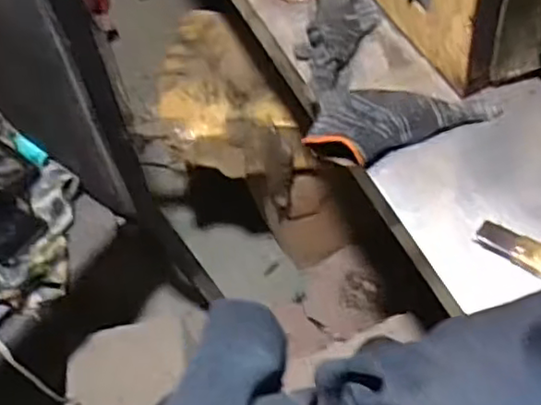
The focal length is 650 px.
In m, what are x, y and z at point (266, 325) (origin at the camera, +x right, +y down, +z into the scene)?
(-0.003, 0.106, 0.564)

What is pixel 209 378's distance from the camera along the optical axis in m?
0.42

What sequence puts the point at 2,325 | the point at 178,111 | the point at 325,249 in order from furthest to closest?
the point at 325,249, the point at 178,111, the point at 2,325

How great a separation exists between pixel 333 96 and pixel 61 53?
325 millimetres

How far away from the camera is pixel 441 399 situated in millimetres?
375

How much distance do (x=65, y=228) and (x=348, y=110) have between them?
502 millimetres

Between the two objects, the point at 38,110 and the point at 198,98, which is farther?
the point at 198,98

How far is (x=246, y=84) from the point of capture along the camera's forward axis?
3.466 ft

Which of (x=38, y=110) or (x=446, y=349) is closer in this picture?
(x=446, y=349)

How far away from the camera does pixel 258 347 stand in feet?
1.65

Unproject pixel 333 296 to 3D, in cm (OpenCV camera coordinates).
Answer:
(12.7, 18.8, 128.9)

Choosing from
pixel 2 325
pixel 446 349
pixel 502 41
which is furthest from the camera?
pixel 2 325

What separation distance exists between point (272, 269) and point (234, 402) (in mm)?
992

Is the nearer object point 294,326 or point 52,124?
point 52,124

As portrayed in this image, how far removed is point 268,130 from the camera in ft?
3.31

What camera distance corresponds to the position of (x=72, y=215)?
0.95m

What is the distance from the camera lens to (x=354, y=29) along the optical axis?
71.1 centimetres

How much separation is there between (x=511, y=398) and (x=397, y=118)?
0.32m

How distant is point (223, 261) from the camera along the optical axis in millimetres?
1411

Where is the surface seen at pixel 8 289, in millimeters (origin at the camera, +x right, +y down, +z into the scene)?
(-336, 112, 873)

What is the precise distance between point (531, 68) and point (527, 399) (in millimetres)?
380

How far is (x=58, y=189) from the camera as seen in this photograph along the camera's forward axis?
3.077ft

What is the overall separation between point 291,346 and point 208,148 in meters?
0.42
